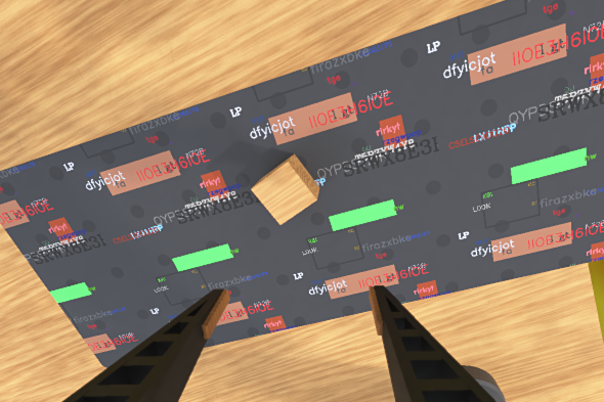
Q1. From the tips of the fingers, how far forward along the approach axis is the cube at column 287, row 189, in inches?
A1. 4.7 in

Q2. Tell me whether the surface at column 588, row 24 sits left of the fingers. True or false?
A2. false

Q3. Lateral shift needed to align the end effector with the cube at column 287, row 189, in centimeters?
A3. left 2.0 cm

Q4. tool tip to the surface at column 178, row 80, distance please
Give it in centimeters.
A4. 21.5 cm

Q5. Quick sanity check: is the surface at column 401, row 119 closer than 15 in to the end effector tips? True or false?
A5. true

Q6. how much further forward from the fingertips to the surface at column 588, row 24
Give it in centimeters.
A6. 14.5 cm

